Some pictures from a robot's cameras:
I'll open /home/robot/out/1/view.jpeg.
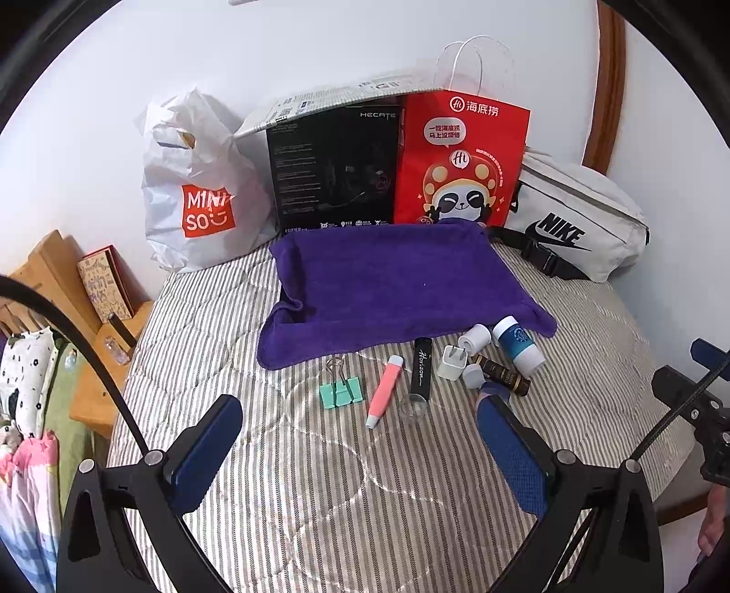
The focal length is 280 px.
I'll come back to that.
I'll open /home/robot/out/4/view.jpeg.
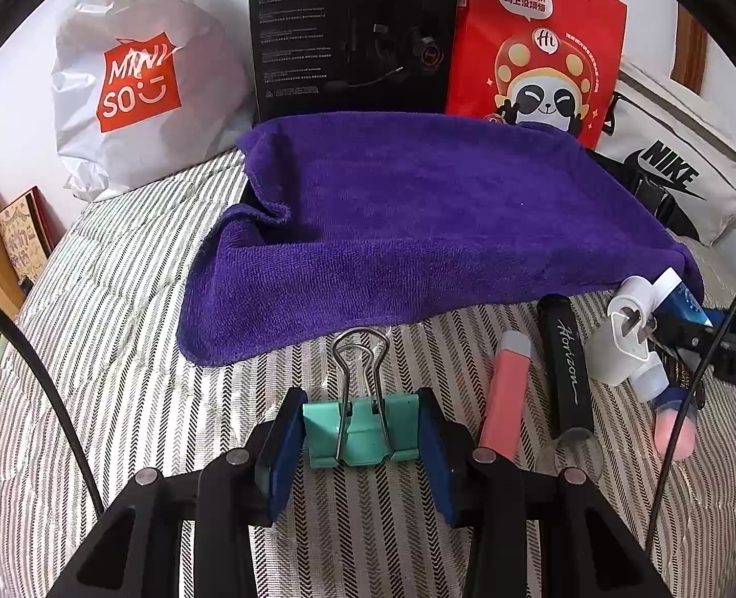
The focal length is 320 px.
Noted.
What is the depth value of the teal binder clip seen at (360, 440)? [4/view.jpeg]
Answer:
10.3 cm
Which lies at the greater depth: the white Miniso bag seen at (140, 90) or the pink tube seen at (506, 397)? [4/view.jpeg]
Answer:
the white Miniso bag
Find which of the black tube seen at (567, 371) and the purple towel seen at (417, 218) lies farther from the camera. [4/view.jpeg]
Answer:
the purple towel
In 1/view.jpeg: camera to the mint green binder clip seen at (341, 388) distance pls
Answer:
27.8 cm
